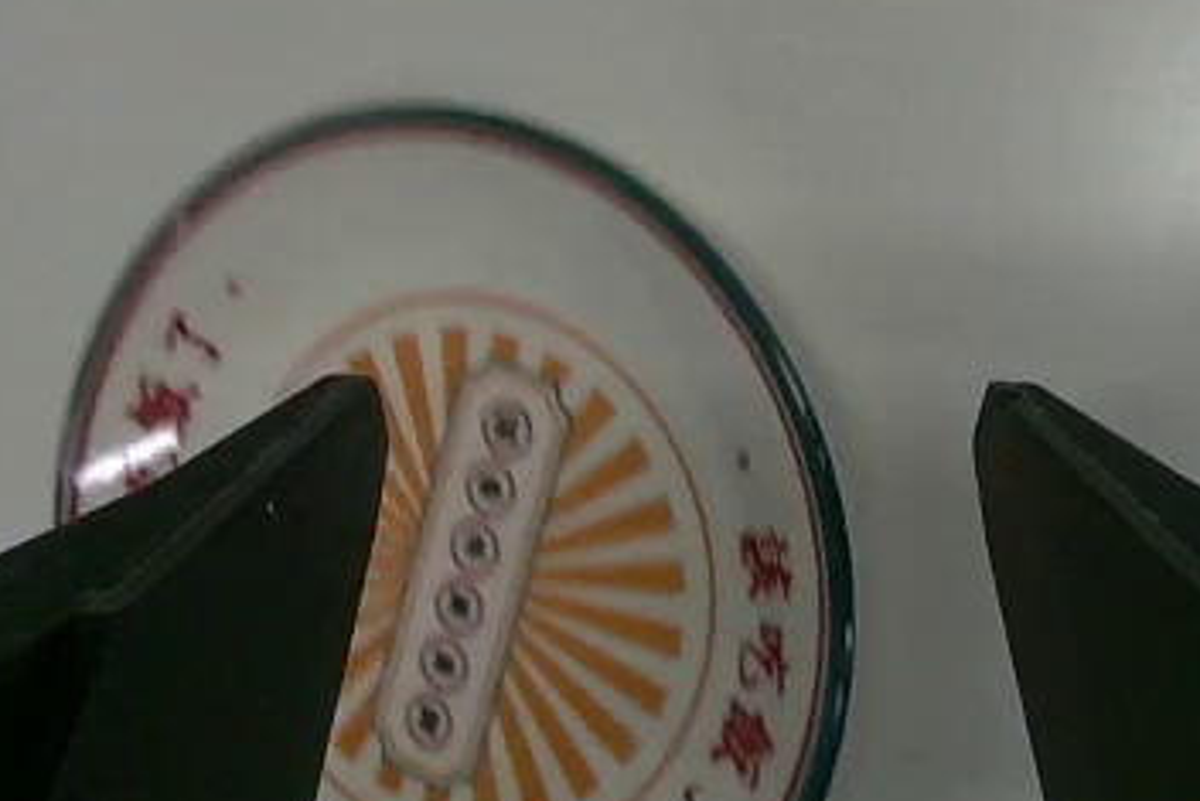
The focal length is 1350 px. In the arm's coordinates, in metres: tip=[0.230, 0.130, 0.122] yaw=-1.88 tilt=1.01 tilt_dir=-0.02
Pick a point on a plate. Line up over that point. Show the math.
Plate: pixel (594, 683)
Where the gripper would land: (939, 374)
Gap right in the image: about -0.076 m
Gap up in the image: about -0.066 m
Image right, in the arm's axes = (cos(yaw), sin(yaw)) = (cos(-1.88), sin(-1.88)) = (-0.304, -0.953)
Image up, in the arm's axes = (-sin(yaw), cos(yaw)) = (0.953, -0.304)
Move = gap right * image right + gap up * image up = -0.076 * (-0.304, -0.953) + (-0.066) * (0.953, -0.304) = (-0.040, 0.092) m
New position = tip + move = (0.230, 0.130) + (-0.040, 0.092) = (0.190, 0.222) m
Distance to move = sqrt((-0.040)^2 + 0.092^2) = 0.100 m
Lined up before moving (within 0.02 m)? 0.100 >= 0.02, so no
